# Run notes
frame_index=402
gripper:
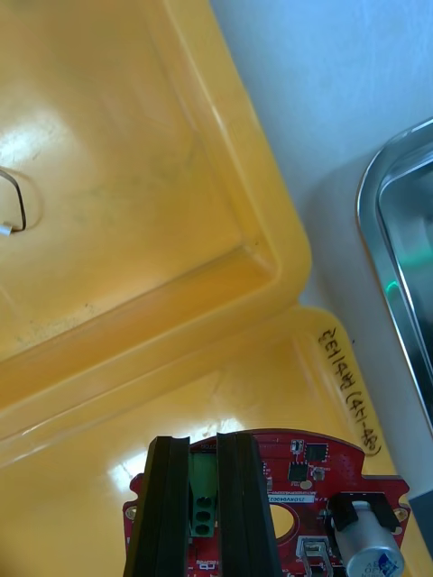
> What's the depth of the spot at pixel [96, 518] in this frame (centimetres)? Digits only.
27.9
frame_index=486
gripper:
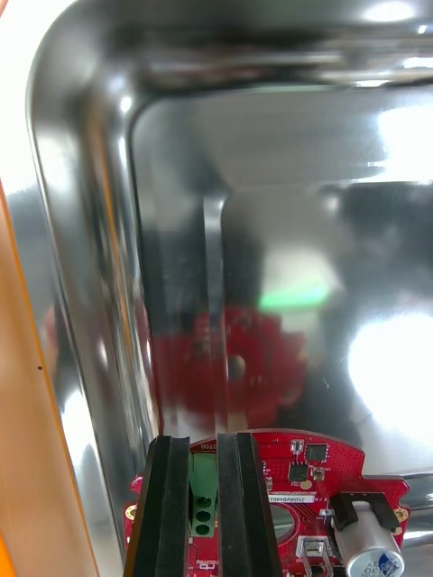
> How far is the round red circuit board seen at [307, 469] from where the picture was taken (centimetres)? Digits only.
10.3
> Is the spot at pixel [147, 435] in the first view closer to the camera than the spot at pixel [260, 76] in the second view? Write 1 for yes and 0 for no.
0
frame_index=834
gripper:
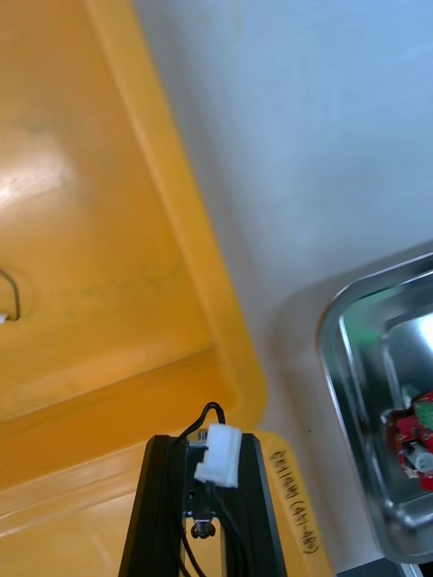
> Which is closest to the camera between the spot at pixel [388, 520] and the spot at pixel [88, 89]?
spot at pixel [88, 89]
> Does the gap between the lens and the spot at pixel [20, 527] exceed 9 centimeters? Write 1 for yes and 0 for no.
1
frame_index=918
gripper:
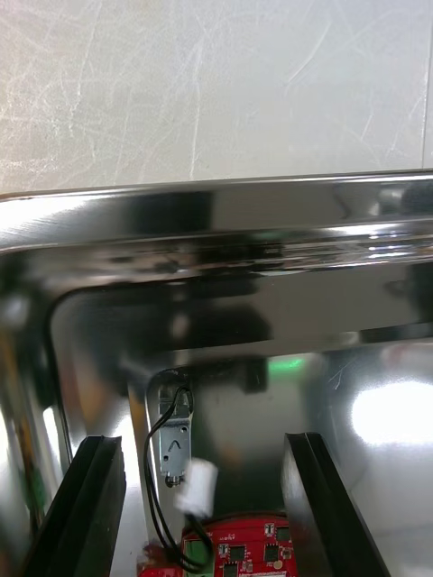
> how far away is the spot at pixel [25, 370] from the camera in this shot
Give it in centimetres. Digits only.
10.9
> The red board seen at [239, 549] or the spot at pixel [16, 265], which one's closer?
spot at pixel [16, 265]
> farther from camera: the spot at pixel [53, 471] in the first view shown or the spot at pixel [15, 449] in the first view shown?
spot at pixel [53, 471] in the first view shown
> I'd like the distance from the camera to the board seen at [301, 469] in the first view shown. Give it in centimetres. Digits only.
10.6
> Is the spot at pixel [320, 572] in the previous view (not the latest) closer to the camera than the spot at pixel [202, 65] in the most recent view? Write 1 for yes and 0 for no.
0
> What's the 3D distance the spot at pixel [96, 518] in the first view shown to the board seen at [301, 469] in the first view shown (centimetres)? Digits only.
24.7
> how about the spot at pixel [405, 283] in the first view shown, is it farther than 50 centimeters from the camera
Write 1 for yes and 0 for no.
0
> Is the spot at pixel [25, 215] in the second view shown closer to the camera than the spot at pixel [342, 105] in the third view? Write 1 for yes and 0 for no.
1
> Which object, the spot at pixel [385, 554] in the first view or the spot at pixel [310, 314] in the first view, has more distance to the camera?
spot at pixel [310, 314] in the first view
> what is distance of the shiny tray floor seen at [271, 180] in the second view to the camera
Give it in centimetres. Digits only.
11.9
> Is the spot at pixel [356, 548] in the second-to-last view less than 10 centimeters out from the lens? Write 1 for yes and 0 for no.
0
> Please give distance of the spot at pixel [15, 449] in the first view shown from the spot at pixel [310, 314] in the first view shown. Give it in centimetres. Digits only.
16.3
